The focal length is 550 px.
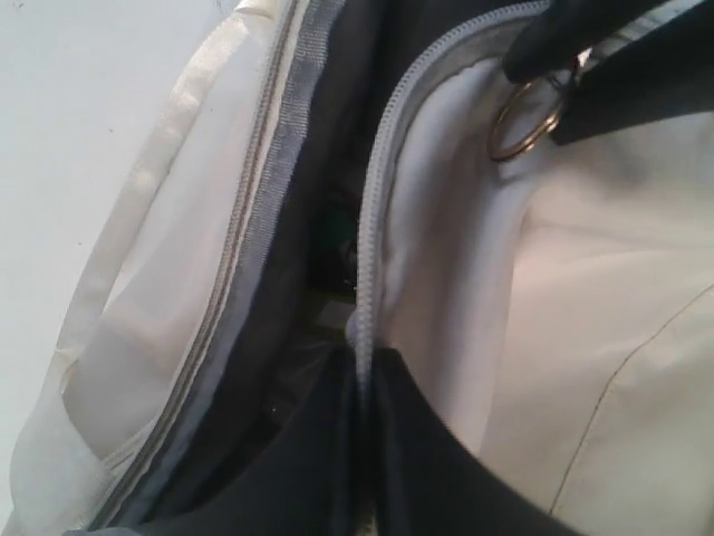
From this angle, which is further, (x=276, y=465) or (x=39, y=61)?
(x=39, y=61)

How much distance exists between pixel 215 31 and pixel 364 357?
26.1 cm

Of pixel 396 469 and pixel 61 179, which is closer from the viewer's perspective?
pixel 396 469

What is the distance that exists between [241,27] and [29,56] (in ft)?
0.452

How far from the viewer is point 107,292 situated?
12.46 inches

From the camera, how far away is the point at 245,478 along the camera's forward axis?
7.2 centimetres

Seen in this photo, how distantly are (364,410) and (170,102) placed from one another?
0.866 ft

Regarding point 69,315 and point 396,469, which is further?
point 69,315

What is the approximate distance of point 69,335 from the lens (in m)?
0.315

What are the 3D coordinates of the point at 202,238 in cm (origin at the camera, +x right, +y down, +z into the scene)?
(-8.3, -0.3, 29.8)

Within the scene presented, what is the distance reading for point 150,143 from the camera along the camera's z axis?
0.320 meters

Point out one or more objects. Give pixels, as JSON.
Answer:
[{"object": "grey zipper tape", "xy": [368, 257]}, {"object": "ring", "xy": [542, 131]}]

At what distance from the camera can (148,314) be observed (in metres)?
0.296

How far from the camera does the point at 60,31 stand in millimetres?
336

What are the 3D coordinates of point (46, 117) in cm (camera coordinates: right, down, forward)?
(-18.5, -7.5, 33.3)

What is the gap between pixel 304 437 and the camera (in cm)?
8.2

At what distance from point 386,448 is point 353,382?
2.2 cm

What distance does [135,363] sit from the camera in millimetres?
289
